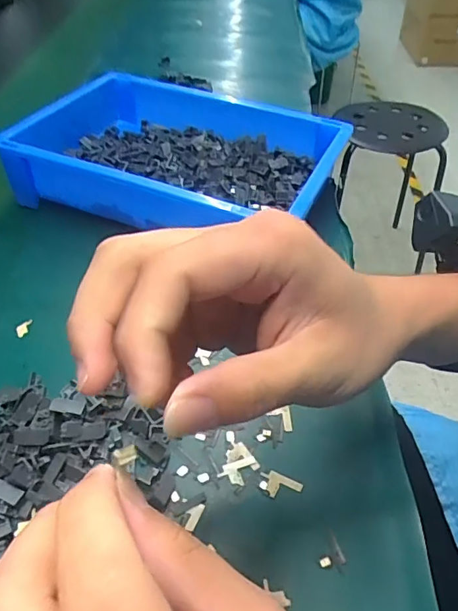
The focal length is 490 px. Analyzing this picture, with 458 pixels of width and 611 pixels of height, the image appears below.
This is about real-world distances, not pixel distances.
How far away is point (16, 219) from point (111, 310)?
39.2cm

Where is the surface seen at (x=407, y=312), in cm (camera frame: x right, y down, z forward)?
(8.2, 0.3, 22.4)

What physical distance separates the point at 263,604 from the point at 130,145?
1.661ft

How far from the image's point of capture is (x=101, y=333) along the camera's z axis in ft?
0.547

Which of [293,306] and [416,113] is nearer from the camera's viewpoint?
[293,306]

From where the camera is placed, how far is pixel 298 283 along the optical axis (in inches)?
7.18

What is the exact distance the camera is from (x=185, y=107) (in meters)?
0.572

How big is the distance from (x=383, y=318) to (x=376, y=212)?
1543 mm

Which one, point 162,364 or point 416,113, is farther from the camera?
point 416,113

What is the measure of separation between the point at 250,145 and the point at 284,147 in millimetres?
39

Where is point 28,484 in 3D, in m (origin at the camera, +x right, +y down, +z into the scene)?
(-0.119, 0.106, 0.291)

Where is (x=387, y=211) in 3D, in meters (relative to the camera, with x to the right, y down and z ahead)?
(0.530, -0.316, 1.629)

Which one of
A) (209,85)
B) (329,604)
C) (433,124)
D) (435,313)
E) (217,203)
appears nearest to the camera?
(435,313)

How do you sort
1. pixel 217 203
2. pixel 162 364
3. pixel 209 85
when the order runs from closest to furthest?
pixel 162 364
pixel 217 203
pixel 209 85

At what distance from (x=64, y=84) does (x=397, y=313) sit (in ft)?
5.082

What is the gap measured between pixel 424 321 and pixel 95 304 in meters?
0.154

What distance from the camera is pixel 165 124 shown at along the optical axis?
0.602m

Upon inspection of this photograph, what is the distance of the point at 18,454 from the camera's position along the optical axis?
0.303 metres

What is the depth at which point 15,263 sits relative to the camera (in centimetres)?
45.8

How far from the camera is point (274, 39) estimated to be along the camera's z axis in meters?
0.874

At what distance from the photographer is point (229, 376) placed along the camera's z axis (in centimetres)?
16.9

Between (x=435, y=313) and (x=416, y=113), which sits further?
(x=416, y=113)

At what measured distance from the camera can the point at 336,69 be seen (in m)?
2.003
